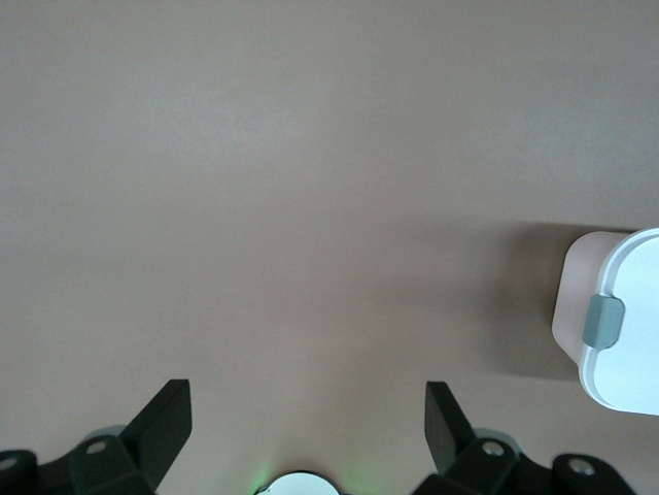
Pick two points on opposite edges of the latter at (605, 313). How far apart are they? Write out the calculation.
True size ~ 22.4 cm
Edges: (605, 232), (605, 405)
Apparent size = 405 - 232 = 173 px
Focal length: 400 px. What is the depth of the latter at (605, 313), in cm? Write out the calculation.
Distance = focal length * true size / apparent size = 400 * 22.4 / 173 = 51.8 cm
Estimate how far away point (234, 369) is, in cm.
67.7
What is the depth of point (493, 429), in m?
0.68
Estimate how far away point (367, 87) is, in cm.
58.0
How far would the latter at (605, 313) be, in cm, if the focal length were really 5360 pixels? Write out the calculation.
Distance = focal length * true size / apparent size = 5360 * 22.4 / 173 = 694.0 cm
